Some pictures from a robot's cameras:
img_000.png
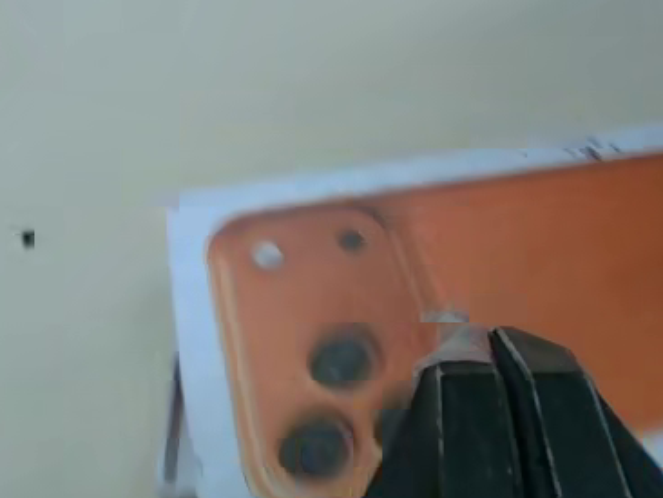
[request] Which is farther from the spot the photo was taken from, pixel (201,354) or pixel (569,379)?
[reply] pixel (201,354)
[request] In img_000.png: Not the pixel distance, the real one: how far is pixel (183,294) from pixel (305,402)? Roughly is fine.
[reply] roughly 4 cm
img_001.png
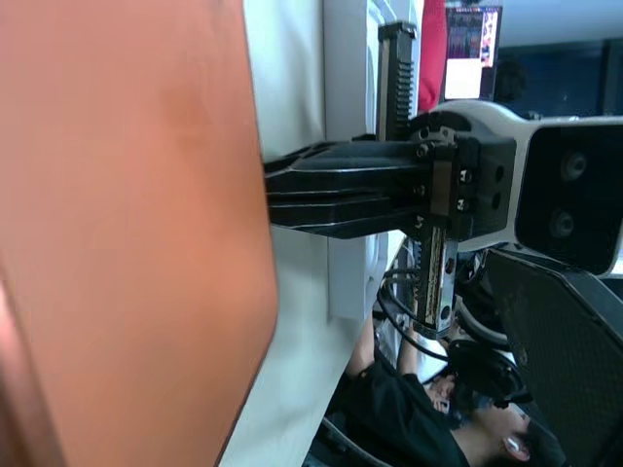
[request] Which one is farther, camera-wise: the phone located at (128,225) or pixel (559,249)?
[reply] pixel (559,249)
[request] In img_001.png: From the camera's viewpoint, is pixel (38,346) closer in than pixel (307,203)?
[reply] yes
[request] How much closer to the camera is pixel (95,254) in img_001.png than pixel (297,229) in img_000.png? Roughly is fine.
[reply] 12 cm
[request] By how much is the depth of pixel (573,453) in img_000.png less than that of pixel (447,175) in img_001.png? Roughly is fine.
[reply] 7 cm
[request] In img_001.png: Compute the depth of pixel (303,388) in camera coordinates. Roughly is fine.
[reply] roughly 21 cm
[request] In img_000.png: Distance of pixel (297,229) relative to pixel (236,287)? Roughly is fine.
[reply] roughly 2 cm
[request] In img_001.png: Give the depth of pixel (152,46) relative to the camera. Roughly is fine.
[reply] roughly 7 cm
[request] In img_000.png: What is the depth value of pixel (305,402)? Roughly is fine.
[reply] roughly 15 cm
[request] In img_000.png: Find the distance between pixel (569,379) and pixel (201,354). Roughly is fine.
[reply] roughly 10 cm
